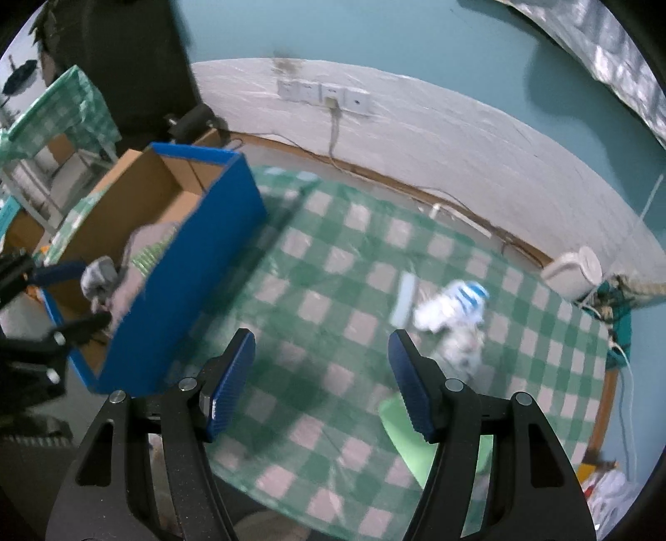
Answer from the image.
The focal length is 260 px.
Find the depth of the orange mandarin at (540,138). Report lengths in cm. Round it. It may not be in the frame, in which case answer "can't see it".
can't see it
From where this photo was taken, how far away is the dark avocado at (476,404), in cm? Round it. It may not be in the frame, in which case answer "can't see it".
can't see it
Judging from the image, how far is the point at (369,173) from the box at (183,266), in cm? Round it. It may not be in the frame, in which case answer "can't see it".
Around 78 centimetres
